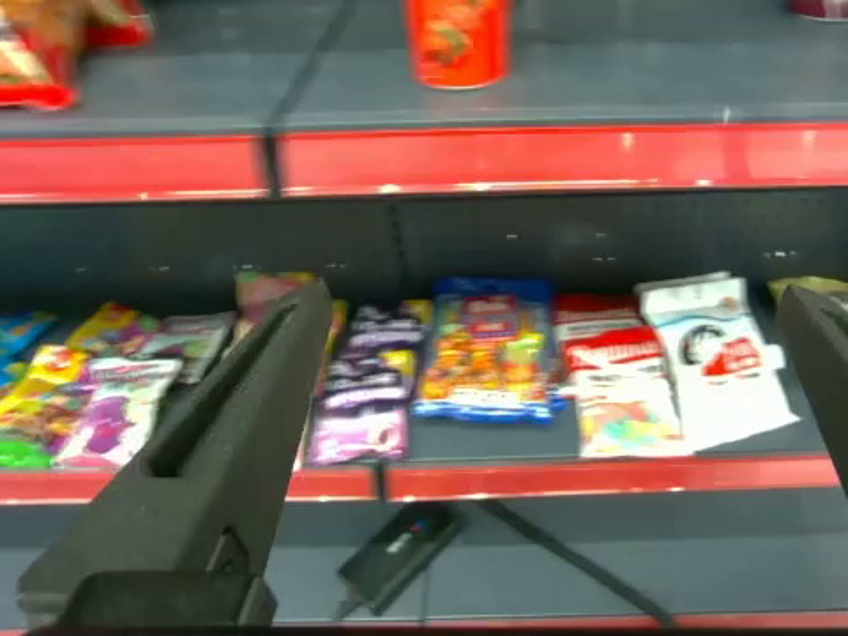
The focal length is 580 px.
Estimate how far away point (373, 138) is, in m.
0.37
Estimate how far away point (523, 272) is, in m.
0.84
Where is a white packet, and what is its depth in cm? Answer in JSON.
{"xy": [712, 359], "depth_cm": 71.8}
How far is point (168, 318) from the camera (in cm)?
84.3
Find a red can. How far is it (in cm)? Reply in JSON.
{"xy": [460, 41], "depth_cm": 39.2}
